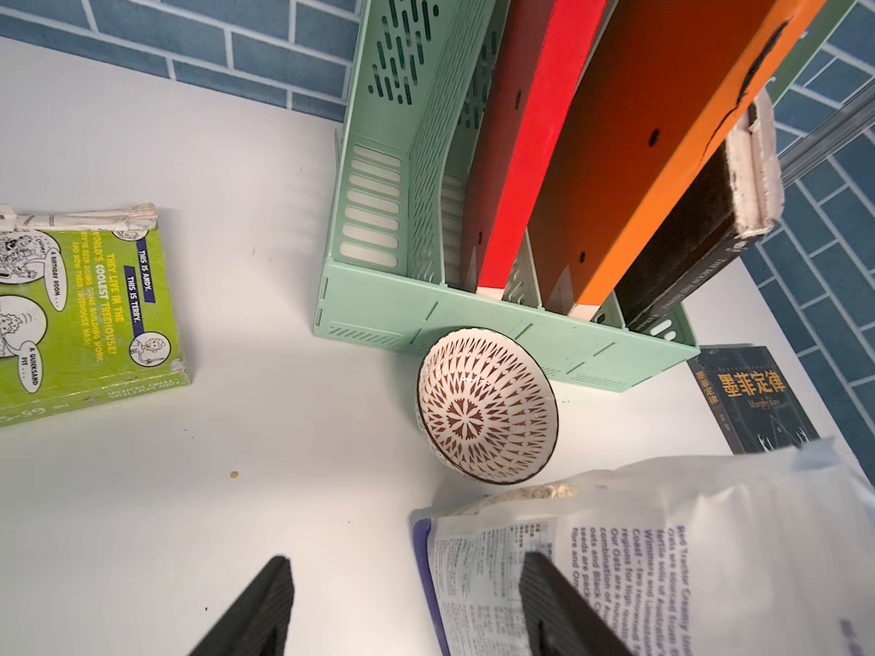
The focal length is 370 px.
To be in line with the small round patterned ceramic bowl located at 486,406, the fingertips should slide 0.068 metres to the right.
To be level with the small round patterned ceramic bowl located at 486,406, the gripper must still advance 0.200 metres.
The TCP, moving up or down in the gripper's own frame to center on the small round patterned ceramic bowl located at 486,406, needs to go 0.095 metres down.
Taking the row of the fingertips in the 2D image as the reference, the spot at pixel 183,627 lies below it.
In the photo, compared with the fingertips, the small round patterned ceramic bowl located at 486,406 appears higher.
